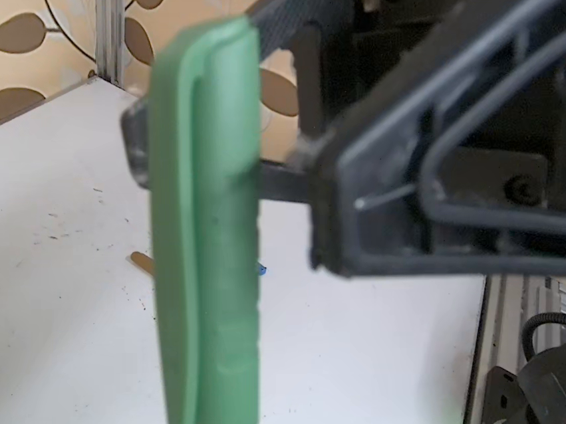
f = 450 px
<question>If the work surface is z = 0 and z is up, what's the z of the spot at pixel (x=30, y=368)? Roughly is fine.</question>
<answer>0.00 m</answer>
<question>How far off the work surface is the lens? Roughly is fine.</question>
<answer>0.40 m</answer>
